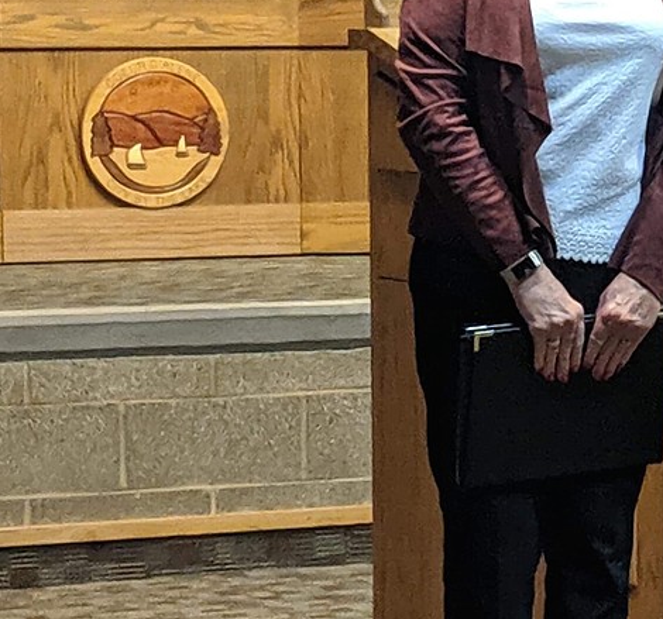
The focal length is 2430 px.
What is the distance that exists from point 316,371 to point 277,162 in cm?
188

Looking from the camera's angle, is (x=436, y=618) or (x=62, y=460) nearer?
(x=436, y=618)

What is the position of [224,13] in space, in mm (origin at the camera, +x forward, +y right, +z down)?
(6927, -304, -843)

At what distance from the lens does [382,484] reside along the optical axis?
3756 millimetres

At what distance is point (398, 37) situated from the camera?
3.12 meters

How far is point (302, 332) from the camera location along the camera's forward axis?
5.17 m

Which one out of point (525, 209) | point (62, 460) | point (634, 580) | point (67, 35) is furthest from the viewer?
point (67, 35)

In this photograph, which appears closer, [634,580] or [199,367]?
[634,580]

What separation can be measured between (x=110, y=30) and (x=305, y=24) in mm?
555

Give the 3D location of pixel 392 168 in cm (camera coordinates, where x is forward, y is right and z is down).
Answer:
(356, 9, -21)

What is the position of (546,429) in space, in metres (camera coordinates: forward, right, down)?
(2.74, 0.24, 0.13)

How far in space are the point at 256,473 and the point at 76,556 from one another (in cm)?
41

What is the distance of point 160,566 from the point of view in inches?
202

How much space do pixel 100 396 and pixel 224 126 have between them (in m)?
1.99

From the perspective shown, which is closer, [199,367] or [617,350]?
[617,350]

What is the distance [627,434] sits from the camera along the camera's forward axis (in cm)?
278

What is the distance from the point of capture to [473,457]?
2715 mm

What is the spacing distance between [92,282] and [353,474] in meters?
1.13

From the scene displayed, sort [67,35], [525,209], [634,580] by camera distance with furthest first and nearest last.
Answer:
[67,35]
[634,580]
[525,209]

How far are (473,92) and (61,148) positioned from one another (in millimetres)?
4206

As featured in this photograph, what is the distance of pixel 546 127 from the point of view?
2715 mm

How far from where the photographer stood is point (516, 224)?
106 inches

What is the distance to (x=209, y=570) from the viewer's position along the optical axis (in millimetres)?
5173
